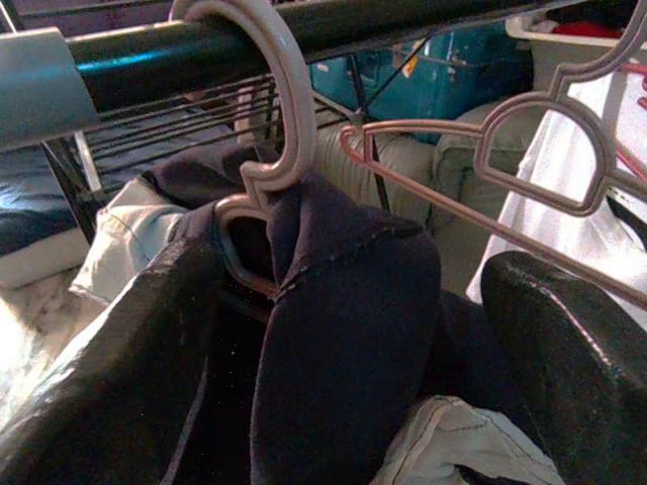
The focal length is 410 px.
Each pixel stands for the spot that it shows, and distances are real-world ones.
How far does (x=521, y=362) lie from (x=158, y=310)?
0.070 m

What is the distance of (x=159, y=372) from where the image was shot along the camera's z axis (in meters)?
0.065

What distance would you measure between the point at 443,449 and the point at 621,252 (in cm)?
39.0

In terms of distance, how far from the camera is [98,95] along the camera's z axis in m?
0.090

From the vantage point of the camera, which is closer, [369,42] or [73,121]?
[73,121]

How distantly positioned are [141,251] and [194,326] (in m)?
0.097

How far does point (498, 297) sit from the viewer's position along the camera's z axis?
91mm

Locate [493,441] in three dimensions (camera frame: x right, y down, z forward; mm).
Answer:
(42, 52, 105)

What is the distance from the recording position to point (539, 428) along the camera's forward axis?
77mm

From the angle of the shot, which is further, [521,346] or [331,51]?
[331,51]

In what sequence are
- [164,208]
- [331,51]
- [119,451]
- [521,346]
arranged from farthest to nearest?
[164,208] > [331,51] > [521,346] > [119,451]

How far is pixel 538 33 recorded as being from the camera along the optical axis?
0.720 metres

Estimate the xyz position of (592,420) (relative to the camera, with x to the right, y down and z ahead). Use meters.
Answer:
(0.040, 0.028, 0.063)

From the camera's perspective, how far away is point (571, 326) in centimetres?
6.7

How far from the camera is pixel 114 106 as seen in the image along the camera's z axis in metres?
0.094

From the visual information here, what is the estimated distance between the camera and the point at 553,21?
2.392 ft

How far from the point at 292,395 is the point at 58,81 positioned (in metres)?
0.085
